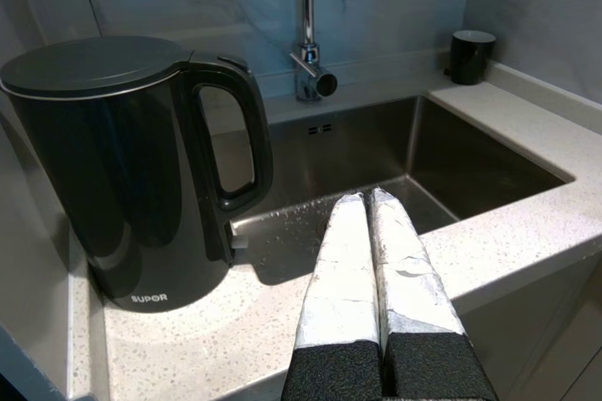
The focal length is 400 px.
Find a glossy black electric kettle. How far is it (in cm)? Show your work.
Pixel: (119, 172)
Edge pixels: (61, 203), (261, 95)
Apparent size = sqrt((261 - 61)^2 + (203 - 95)^2) = 227 px
Real size ≈ 18.5 cm
Depth = focal length * real size / apparent size = 400 * 18.5 / 227 = 32.6 cm
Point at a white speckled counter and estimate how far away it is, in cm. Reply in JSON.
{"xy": [193, 344], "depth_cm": 37.7}
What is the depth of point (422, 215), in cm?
79.5
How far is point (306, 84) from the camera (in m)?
0.701
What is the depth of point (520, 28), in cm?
75.8
